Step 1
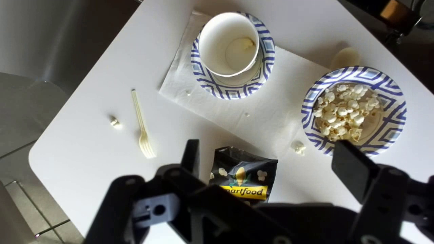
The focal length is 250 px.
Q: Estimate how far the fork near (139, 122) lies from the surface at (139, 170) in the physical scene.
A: I'd say 0.109 m.
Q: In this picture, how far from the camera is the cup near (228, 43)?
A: Maybe 0.383 m.
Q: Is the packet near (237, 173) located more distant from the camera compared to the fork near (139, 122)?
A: No
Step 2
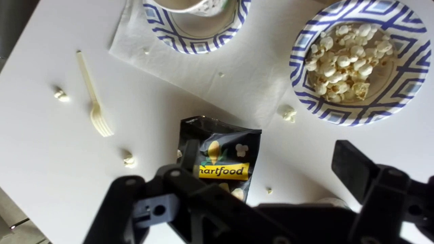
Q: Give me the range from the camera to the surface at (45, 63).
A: Maybe 0.447 m.
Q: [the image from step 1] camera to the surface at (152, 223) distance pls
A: I'd estimate 0.114 m.
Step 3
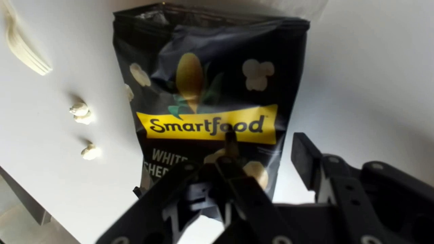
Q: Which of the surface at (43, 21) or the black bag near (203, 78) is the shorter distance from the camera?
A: The nearer one is the black bag near (203, 78).
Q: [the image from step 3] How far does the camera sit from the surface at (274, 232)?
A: Looks like 0.073 m.
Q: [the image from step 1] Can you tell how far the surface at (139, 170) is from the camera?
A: 0.558 m, roughly.
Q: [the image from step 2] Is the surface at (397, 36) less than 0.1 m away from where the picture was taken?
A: No
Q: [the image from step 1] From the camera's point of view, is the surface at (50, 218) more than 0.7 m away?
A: Yes
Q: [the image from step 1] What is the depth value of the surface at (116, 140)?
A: Maybe 0.567 m.
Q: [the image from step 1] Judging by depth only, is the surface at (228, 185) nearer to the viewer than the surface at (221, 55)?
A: No
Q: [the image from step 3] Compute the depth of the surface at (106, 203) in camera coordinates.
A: Somewhere near 0.342 m.
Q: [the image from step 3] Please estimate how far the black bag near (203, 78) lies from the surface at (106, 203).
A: My estimate is 0.283 m.
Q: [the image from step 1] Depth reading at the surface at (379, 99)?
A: Looks like 0.406 m.
